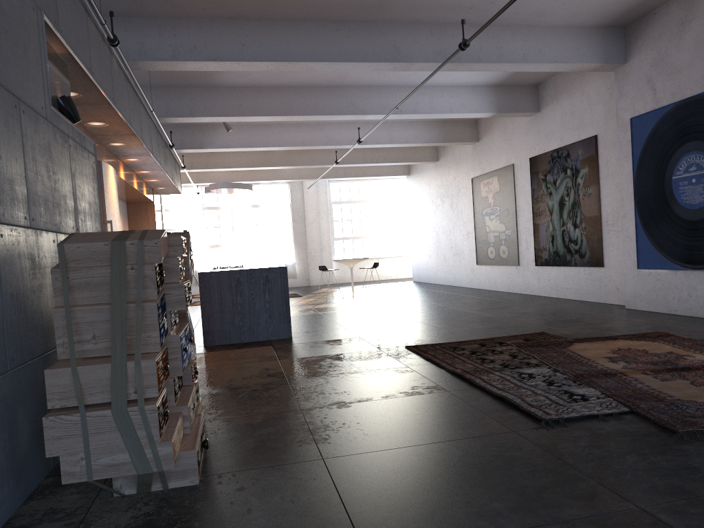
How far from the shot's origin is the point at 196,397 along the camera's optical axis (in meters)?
4.05

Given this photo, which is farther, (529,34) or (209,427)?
(529,34)

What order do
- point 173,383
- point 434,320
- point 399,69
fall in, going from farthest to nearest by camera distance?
1. point 434,320
2. point 399,69
3. point 173,383

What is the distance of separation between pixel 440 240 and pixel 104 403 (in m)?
15.0

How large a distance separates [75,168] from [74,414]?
2390 mm

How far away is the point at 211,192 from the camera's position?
45.4 feet

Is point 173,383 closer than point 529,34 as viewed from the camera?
Yes

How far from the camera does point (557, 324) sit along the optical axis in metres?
7.70

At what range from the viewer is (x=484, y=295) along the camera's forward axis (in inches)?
507

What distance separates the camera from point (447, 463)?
3.05 meters

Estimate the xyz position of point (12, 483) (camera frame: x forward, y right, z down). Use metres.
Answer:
(2.78, -1.67, 0.94)

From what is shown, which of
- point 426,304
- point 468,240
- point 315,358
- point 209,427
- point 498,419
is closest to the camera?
point 498,419

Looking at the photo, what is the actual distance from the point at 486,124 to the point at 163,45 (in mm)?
8303

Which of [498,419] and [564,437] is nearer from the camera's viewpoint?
[564,437]

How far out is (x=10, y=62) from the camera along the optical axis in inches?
126

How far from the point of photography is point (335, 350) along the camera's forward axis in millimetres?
6848

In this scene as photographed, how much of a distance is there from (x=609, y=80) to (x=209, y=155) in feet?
33.1

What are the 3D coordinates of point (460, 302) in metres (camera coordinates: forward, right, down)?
(11.52, 1.57, 0.48)

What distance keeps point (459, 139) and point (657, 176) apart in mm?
6601

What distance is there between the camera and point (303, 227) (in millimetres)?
21813

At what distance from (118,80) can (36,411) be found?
4488 mm

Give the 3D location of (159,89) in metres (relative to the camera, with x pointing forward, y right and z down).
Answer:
(9.85, -3.53, -3.03)

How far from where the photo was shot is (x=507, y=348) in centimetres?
609
